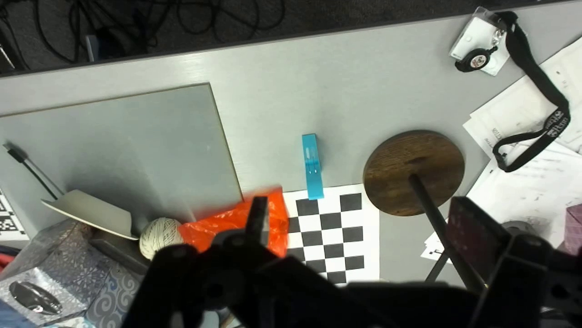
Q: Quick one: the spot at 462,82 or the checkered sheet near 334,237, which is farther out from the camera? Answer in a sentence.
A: From the camera's viewpoint, the farther of the checkered sheet near 334,237 and the spot at 462,82 is the checkered sheet near 334,237.
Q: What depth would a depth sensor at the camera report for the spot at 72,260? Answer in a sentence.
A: The spot at 72,260 lies at roughly 58.5 centimeters from the camera.
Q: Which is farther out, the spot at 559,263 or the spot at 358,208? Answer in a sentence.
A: Comparing the spot at 358,208 and the spot at 559,263, the more distant object is the spot at 358,208.
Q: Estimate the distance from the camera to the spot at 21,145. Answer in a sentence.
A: The image puts the spot at 21,145 at a depth of 56.8 centimeters.
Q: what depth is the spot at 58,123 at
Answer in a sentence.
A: The z-distance from the camera to the spot at 58,123 is 54.6 centimeters.
